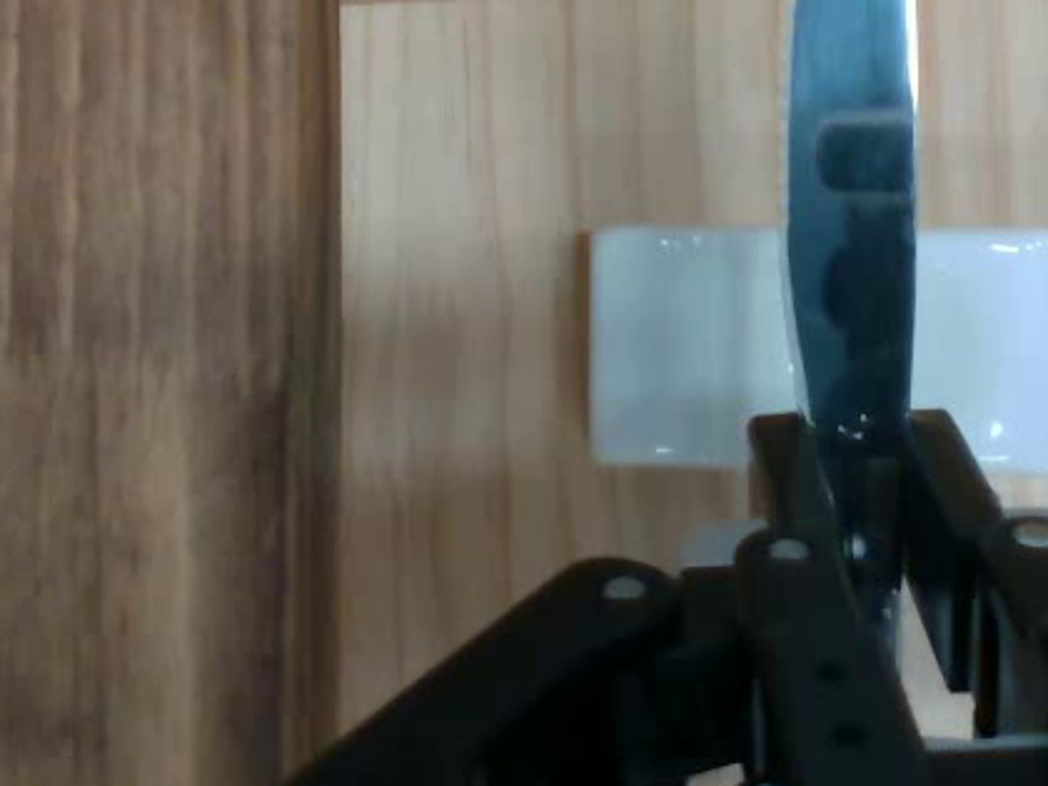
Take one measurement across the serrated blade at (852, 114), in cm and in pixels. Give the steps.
Real size ≈ 1.5 cm
Endpoints: (789, 114), (914, 114)
Size in the image = 914 - 789 = 125 px
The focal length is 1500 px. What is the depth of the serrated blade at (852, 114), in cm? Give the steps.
Depth = focal length × real size / size in the image = 1500 × 1.5 / 125 = 18.0 cm
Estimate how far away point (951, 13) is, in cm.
28.2
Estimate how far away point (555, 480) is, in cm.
28.1
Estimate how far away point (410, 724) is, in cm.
12.0
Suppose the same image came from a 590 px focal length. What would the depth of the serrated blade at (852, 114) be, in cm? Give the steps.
Depth = focal length × real size / size in the image = 590 × 1.5 / 125 = 7.1 cm
